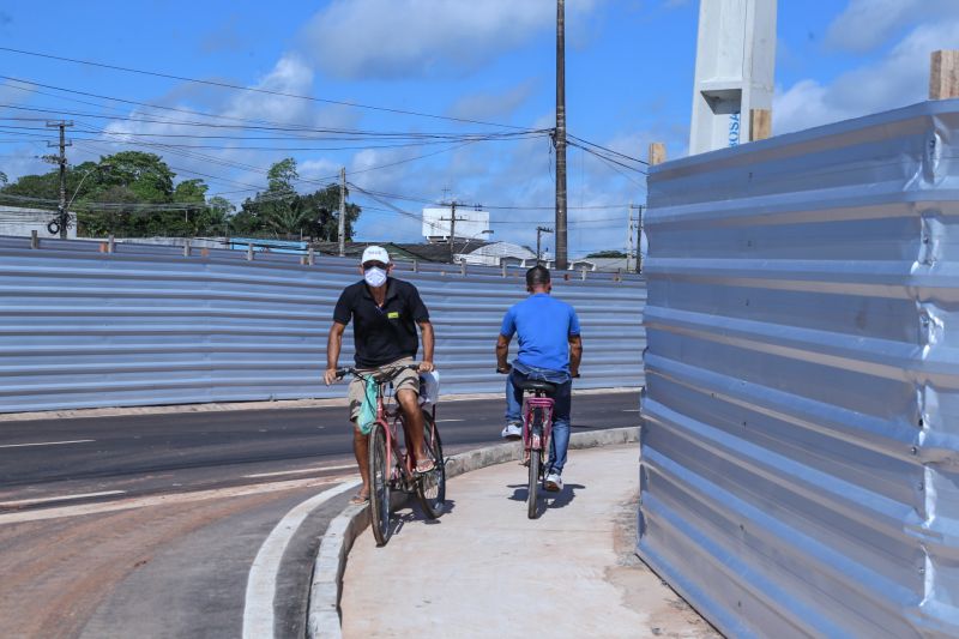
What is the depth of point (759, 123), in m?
6.24
